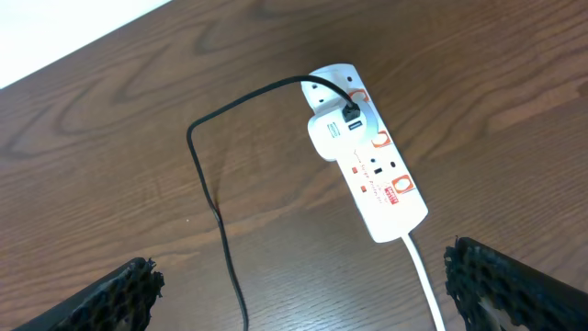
1. Looking at the gripper, is the white adaptor located at (352, 138) off to its left or its right?
a. right
b. left
a
2. Compute the depth of the white adaptor located at (352, 138) in camera coordinates.
a. 65.5 centimetres
b. 13.8 centimetres
c. 30.1 centimetres
c
